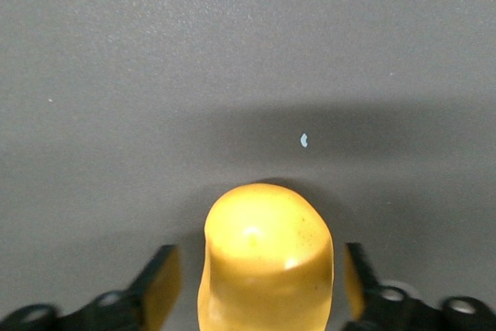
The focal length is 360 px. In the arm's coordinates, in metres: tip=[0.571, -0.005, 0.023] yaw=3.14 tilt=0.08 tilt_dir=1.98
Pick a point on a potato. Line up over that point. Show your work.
Potato: at (266, 273)
Going straight down, the gripper lands at: (262, 273)
Gap right in the picture: about 0.002 m
Gap up in the picture: about 0.015 m
Picture right, in the arm's axes = (cos(yaw), sin(yaw)) = (cos(3.14), sin(3.14)) = (-1.000, 0.002)
Picture up, in the arm's axes = (-sin(yaw), cos(yaw)) = (-0.002, -1.000)
Move = gap right * picture right + gap up * picture up = 0.002 * (-1.000, 0.002) + 0.015 * (-0.002, -1.000) = (-0.002, -0.015) m
Target = tip + move = (0.571, -0.005) + (-0.002, -0.015) = (0.569, -0.020) m
Length of the move = sqrt((-0.002)^2 + (-0.015)^2) = 0.015 m
Already lined up (within 0.02 m)? 0.015 < 0.02, so yes
